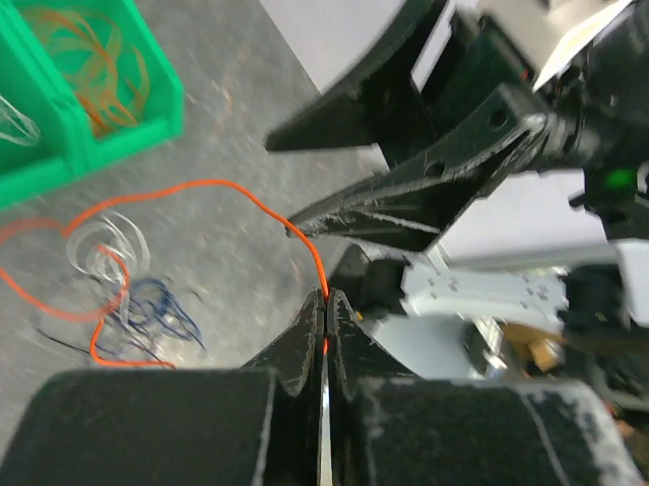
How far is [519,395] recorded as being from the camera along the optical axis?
3.2cm

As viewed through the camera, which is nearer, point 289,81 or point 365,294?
point 365,294

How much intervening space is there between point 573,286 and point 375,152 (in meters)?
0.467

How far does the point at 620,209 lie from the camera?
24.4 cm

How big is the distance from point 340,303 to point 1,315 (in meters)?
0.391

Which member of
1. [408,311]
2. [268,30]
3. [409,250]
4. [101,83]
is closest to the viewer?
[409,250]

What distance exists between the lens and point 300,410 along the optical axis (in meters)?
0.047

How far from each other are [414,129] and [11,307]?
39.4cm

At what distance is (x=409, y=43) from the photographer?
20.6cm

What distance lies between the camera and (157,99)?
0.460 metres

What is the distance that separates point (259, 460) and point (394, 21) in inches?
9.00

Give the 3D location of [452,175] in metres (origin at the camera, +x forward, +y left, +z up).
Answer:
(0.176, -0.057, 0.030)

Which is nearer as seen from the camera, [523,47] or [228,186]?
[523,47]

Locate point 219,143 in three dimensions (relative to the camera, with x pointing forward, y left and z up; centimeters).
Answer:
(55.4, 14.5, 13.8)

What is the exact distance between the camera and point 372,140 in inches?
10.21

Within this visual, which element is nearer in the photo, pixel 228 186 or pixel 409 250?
pixel 409 250

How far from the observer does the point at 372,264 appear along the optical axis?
1.922 ft

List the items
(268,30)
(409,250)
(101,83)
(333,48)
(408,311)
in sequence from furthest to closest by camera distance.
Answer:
1. (333,48)
2. (268,30)
3. (408,311)
4. (101,83)
5. (409,250)

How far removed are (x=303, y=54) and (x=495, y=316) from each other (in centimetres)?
52.7

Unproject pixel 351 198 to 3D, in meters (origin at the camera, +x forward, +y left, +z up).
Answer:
(0.194, -0.013, 0.022)

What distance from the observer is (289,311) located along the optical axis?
0.599 meters

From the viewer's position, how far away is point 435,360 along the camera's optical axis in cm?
84.3

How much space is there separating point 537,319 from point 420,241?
1.071ft
